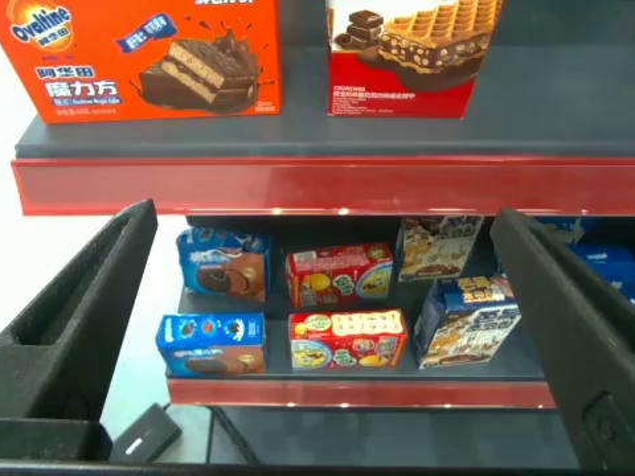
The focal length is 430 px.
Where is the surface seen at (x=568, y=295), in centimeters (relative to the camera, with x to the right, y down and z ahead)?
(5.4, 1.3, 9.9)

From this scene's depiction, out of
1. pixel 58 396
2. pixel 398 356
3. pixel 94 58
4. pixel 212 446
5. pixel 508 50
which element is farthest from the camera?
pixel 212 446

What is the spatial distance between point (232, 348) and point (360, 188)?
290 millimetres

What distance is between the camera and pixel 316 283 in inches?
22.78

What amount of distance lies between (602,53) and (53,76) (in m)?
0.415

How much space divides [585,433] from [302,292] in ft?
1.644

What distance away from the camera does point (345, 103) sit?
0.290m

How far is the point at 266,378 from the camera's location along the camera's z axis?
0.538 metres

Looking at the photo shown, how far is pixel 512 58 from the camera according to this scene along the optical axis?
0.363 m

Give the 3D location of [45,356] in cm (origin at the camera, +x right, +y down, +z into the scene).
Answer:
(-4.9, 2.1, 7.5)

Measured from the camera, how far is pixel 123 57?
255mm

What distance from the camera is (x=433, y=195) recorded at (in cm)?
28.7

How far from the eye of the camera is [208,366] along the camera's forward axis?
1.703 feet

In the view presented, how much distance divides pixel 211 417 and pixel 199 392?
343mm

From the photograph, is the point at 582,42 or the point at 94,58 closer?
the point at 94,58

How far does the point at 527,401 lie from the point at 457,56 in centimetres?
47.6

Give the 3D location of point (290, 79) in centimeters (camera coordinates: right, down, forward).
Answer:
(-2.1, -11.7, 32.4)

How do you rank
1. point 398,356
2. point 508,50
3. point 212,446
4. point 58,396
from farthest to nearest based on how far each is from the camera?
point 212,446, point 398,356, point 508,50, point 58,396

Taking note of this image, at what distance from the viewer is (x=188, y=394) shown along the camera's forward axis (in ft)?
1.795

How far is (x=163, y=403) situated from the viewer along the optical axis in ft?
3.082

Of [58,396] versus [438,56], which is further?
[438,56]

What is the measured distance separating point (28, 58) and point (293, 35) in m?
0.198

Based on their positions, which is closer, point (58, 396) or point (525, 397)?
point (58, 396)
